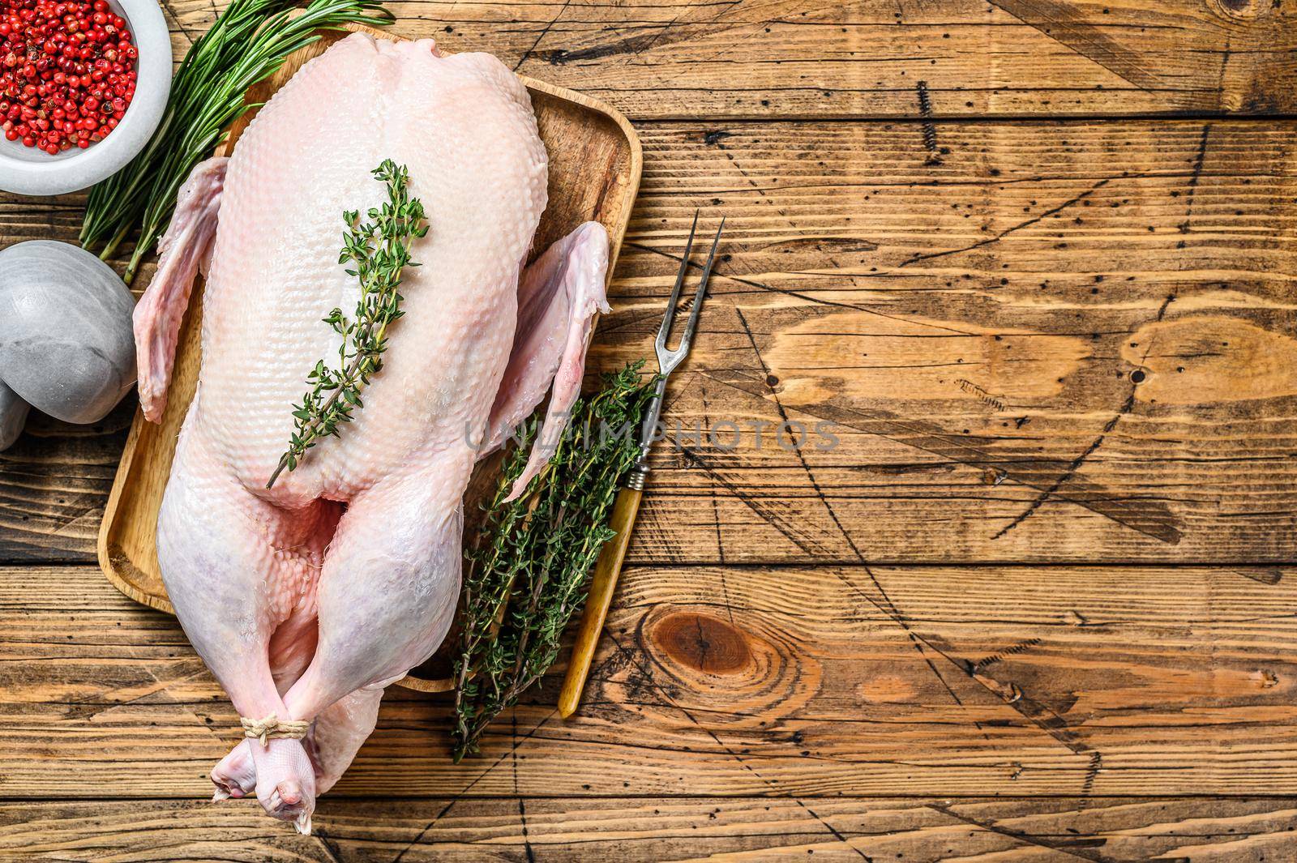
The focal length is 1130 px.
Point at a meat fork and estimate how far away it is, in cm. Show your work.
Position in the image: (633, 482)
Edges: (563, 715), (723, 218)
Span in the image = sqrt((723 - 563)**2 + (715 - 218)**2) = 522 px
Real span ~ 27.6 cm
Distance = focal length * real span / span in the image = 1130 * 27.6 / 522 = 59.7 cm
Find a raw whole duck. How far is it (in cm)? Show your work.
Position in the image: (408, 449)
Edges: (258, 798), (427, 47)
Span in the image = sqrt((427 - 258)**2 + (798 - 47)**2) = 770 px
Real span ~ 34.4 cm
Distance = focal length * real span / span in the image = 1130 * 34.4 / 770 = 50.5 cm
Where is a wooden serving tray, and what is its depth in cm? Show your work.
Position in the image: (571, 202)
Edges: (99, 534), (613, 109)
Span in the image = sqrt((613 - 99)**2 + (534 - 109)**2) = 667 px
Real span ~ 34.4 cm
Distance = focal length * real span / span in the image = 1130 * 34.4 / 667 = 58.3 cm
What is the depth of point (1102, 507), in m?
0.617
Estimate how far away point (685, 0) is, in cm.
59.1
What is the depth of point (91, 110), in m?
0.531
